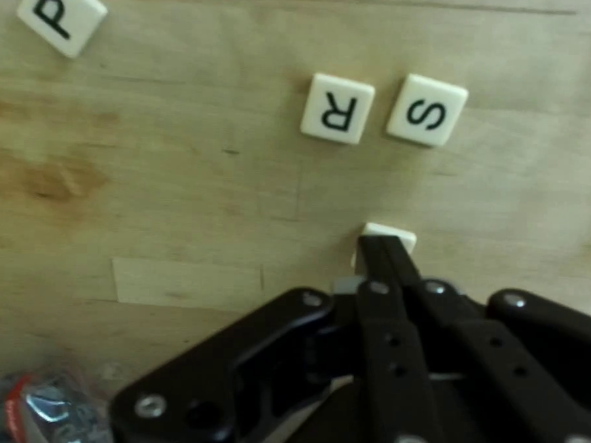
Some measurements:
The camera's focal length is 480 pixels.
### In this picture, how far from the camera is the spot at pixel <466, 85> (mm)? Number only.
144

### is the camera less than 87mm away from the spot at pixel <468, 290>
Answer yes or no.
No.

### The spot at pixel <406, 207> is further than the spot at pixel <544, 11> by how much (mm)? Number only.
35

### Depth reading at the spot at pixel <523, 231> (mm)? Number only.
171

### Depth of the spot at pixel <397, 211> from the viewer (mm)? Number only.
168

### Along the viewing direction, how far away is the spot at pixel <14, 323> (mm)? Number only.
207

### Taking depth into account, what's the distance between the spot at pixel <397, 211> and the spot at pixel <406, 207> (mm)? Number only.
3

